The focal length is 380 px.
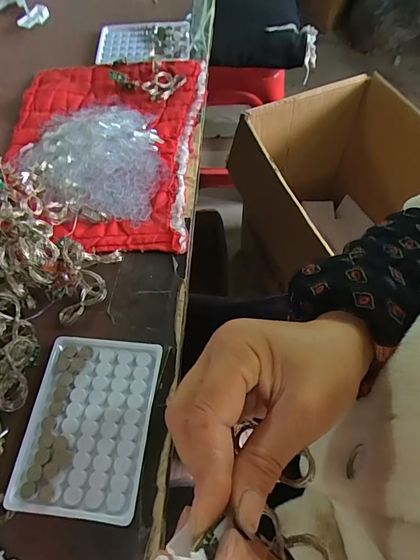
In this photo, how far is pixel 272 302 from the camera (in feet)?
1.576

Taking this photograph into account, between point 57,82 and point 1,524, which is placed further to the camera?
point 57,82

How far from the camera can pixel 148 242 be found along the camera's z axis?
0.379m

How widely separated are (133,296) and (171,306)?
3.8 cm

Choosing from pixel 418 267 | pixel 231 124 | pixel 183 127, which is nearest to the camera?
pixel 418 267

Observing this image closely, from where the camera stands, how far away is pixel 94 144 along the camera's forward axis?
423 millimetres

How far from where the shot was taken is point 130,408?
301 mm

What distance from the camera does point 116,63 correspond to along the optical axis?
519 mm

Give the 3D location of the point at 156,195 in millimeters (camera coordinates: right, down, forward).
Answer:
(-59, -92, 412)

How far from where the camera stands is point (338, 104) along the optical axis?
87.9 centimetres

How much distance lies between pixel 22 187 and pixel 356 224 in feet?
2.974

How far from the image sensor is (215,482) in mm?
155

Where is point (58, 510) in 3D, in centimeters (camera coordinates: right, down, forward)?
(-10.8, 16.3, 26.9)

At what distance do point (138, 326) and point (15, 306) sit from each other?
108mm

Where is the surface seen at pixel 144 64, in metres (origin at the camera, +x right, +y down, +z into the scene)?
(-0.091, -0.300, 0.527)

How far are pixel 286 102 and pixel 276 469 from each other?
2.612 ft

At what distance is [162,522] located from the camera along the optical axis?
0.899 feet

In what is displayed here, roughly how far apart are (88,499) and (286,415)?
183mm

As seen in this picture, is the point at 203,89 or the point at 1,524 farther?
the point at 203,89

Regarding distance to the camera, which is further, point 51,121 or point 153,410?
point 51,121

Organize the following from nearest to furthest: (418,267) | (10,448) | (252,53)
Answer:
1. (418,267)
2. (10,448)
3. (252,53)

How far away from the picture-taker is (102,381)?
313 millimetres
